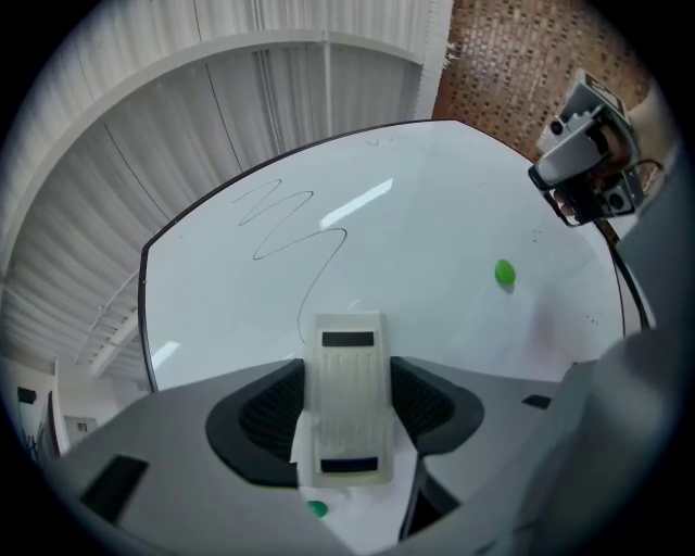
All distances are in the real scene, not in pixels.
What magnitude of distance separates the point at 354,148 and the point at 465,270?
0.318 meters

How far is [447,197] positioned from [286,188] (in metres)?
0.256

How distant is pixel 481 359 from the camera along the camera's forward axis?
119 millimetres

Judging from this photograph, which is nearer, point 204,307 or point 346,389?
point 346,389

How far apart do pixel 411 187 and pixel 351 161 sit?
12.4 centimetres

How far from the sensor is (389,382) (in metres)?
0.099

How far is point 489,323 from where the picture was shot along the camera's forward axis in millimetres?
133

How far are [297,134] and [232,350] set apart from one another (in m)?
1.810

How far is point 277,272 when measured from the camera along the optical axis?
0.169 m

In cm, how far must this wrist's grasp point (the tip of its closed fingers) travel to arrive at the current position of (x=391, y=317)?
5.0

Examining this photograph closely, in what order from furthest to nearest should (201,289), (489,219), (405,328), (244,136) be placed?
(244,136)
(489,219)
(201,289)
(405,328)

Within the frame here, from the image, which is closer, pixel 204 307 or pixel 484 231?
pixel 204 307

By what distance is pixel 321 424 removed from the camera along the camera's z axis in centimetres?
8.7

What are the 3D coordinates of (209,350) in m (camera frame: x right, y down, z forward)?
(-0.144, 0.079, 0.133)

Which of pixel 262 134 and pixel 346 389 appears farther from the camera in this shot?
pixel 262 134

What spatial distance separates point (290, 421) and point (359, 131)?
0.535 m

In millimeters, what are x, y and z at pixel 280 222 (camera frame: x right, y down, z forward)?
(-86, -70, 201)

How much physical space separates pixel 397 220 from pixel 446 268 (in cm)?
8.3

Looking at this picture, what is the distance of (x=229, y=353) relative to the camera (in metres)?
0.132

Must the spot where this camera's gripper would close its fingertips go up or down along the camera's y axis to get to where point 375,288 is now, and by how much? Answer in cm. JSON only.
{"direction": "up", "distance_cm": 4.1}

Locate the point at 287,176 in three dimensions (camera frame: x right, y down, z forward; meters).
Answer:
(-0.103, -0.172, 0.251)

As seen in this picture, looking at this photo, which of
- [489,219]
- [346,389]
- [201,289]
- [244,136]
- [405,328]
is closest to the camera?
[346,389]

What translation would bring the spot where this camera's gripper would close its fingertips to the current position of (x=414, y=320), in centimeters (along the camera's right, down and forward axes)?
(5.4, -1.1, 3.1)

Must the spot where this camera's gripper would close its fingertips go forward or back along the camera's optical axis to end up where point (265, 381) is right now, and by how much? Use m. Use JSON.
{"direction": "back", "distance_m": 0.039}

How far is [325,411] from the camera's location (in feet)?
0.303

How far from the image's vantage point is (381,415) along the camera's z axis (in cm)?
9.2

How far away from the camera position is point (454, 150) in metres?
0.312
